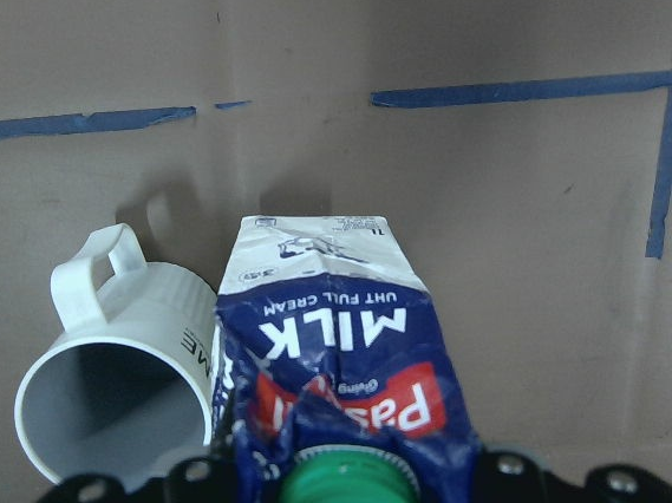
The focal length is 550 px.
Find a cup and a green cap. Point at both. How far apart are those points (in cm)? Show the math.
Cup: pixel (122, 390), depth ~ 30.2 cm
Green cap: pixel (344, 483), depth ~ 11.7 cm
Difference across the image ~ 11.2 cm
Depth difference = 30.2 - 11.7 = 18.5 cm
Straight-line distance = sqrt(difference across the image**2 + depth difference**2) = sqrt(11.2**2 + 18.5**2) = 21.6 cm
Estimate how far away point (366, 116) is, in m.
0.288
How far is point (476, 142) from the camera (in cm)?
29.4
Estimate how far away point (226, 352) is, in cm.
15.7
